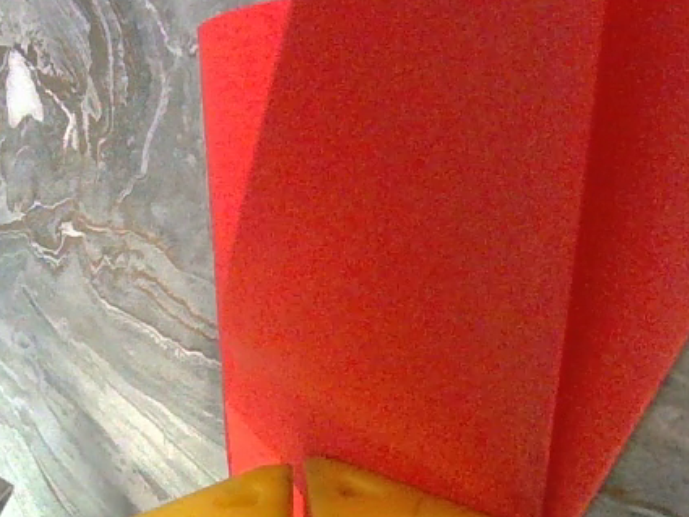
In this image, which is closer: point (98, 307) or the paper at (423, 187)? paper at (423, 187)
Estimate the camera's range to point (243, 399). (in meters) 0.101
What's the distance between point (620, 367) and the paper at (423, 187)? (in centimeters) 2.6
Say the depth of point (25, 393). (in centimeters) 18.1
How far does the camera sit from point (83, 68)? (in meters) 0.124
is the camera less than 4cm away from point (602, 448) No.
